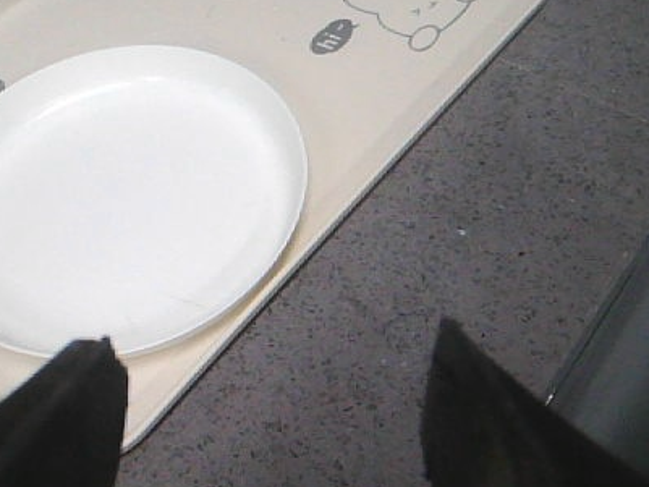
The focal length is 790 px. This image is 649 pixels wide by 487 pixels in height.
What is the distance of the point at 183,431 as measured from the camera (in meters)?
0.322

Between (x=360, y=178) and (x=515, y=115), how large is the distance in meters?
0.088

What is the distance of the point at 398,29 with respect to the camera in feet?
1.457

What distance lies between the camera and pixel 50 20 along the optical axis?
1.529ft

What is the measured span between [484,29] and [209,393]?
251 millimetres

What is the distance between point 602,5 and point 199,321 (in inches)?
11.27

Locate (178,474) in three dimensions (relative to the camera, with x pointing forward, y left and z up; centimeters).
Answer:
(31.3, 5.7, -9.1)

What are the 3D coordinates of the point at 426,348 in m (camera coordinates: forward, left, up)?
(0.338, -0.042, -0.044)

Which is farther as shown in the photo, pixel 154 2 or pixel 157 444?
pixel 154 2

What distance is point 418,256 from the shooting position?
363 mm

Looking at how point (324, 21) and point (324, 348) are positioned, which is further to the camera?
point (324, 21)

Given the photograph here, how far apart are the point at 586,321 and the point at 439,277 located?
0.062 meters

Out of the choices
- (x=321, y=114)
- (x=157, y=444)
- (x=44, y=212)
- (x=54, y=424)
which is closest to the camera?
(x=54, y=424)

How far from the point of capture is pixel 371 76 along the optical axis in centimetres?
42.6

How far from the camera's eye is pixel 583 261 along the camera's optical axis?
1.172 ft

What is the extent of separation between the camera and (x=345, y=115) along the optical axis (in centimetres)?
41.1

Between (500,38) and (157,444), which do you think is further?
(500,38)

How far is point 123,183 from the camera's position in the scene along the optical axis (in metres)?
0.389

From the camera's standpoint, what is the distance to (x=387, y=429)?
1.049 ft

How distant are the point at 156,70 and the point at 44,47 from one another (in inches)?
3.30

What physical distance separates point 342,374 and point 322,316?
0.028 meters

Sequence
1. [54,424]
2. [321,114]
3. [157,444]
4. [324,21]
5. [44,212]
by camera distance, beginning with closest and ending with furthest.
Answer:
[54,424]
[157,444]
[44,212]
[321,114]
[324,21]

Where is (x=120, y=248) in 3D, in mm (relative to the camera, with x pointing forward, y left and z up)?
(367, 96, -2)
